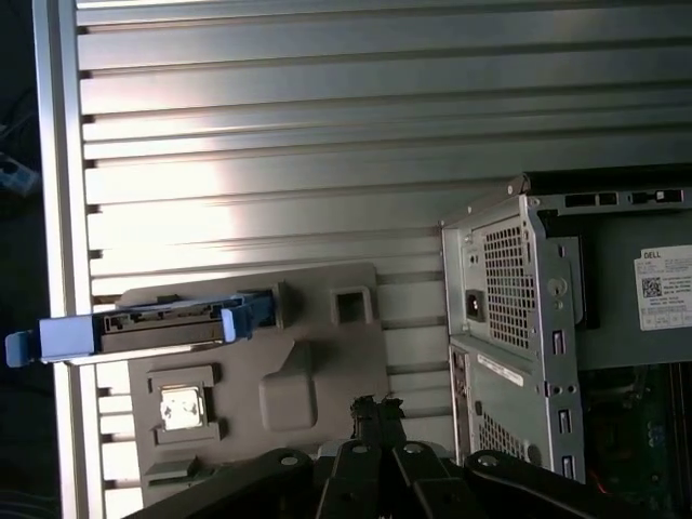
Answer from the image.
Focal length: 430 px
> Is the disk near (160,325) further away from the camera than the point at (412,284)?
Nope
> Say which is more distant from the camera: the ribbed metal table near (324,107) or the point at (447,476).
ribbed metal table near (324,107)
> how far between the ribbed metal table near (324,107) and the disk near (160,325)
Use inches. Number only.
9.6
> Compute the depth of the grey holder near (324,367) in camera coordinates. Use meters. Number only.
0.366
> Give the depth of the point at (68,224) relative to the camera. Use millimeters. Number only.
370
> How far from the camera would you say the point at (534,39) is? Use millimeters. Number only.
381
